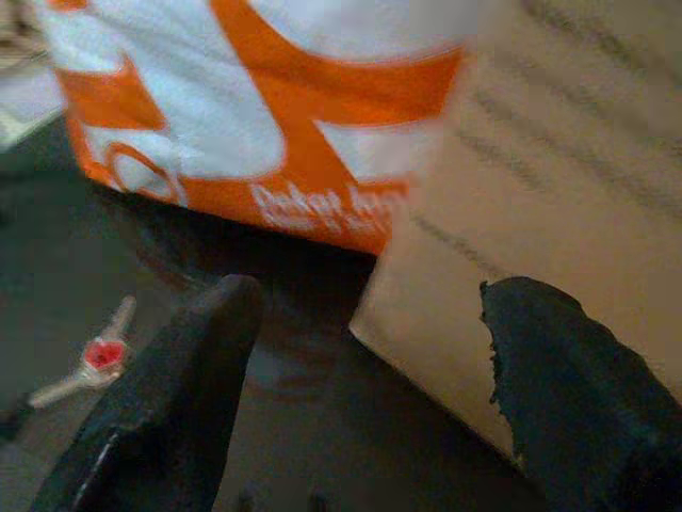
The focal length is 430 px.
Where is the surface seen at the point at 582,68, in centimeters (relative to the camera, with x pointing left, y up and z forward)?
(-6.6, 5.0, 11.5)

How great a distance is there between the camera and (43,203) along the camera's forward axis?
0.31 m

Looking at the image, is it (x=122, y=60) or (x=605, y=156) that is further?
(x=122, y=60)

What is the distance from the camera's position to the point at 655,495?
5.5cm

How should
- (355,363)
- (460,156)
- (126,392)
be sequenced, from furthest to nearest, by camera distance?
(355,363)
(460,156)
(126,392)

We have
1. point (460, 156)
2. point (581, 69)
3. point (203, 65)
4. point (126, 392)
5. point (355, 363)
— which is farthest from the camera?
point (355, 363)

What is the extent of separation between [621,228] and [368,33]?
123 mm

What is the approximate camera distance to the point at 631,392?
0.06 metres

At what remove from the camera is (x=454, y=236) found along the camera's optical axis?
0.18 metres

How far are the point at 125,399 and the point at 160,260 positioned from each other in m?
0.26

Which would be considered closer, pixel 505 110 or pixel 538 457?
pixel 538 457

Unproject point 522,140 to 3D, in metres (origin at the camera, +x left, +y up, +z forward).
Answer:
(-0.059, 0.036, 0.136)

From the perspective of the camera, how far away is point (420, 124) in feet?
0.68

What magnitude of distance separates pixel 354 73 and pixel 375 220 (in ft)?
0.30

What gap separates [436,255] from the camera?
189mm

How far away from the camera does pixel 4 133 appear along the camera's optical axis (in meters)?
0.35

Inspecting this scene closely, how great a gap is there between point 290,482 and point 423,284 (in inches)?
5.12

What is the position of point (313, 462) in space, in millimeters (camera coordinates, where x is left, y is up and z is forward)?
(14, -118, 237)

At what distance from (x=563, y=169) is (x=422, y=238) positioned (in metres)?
0.07

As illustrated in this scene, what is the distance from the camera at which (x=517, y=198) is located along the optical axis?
0.15m

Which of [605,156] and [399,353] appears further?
[399,353]

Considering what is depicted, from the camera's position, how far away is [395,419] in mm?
258

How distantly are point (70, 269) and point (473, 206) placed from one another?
26.3cm
